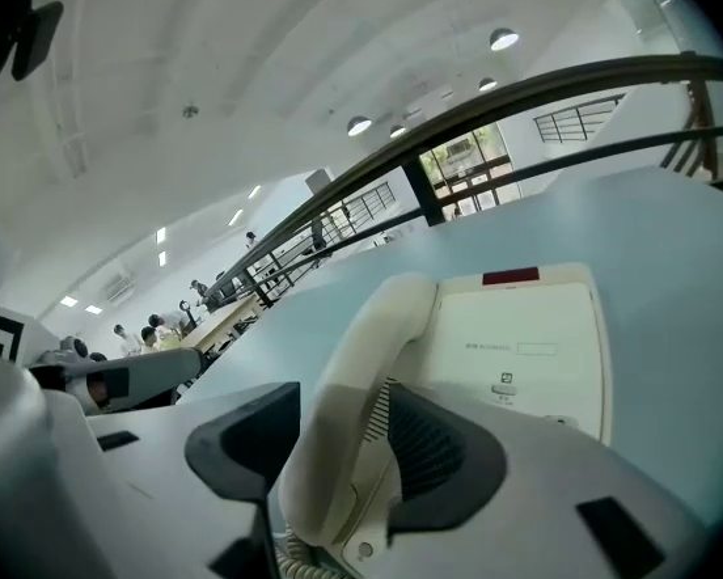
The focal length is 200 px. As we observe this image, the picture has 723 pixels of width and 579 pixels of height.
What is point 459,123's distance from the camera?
1.389 feet

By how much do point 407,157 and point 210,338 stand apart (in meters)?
1.367

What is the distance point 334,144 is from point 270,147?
7.181 ft

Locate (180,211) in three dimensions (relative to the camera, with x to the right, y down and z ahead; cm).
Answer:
(-287.0, -124.5, 230.6)

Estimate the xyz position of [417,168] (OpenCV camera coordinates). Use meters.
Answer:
(0.179, -0.379, 0.555)

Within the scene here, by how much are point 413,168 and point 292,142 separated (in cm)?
482.1

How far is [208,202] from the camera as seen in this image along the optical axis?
269.3 cm

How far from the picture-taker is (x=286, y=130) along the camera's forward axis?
357.9 cm

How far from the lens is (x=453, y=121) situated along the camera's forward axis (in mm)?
424

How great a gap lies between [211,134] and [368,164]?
12.774 ft

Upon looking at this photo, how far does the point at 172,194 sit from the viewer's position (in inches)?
84.02

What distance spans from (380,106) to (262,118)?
3.237m

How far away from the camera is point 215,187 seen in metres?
2.727

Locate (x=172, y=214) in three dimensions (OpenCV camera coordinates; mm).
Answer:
(-2941, -1181, 2210)

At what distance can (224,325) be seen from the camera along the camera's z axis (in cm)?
109.3

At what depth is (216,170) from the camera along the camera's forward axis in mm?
2659

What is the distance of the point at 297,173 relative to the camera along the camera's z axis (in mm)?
4185
